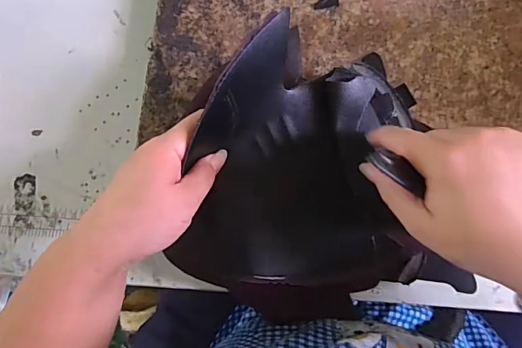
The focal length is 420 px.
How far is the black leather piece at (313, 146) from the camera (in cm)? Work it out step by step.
Opposite edges: (284, 9), (284, 324)
True size ~ 23.4 cm
Apparent size = 324 - 9 = 315 px
Distance from the camera = focal length * true size / apparent size = 420 * 23.4 / 315 = 31.2 cm
